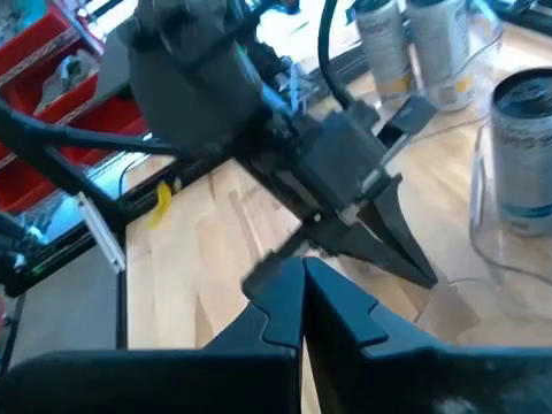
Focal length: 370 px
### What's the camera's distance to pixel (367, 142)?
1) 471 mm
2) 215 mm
2

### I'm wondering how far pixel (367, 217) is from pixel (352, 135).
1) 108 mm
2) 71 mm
2

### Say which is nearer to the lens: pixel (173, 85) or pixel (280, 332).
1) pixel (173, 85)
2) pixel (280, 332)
2

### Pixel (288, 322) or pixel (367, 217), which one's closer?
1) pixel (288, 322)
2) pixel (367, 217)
1

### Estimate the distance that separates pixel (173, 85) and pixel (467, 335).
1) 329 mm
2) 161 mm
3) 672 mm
1

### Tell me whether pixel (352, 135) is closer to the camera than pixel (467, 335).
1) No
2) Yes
2

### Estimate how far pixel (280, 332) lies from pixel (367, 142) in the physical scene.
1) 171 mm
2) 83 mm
1

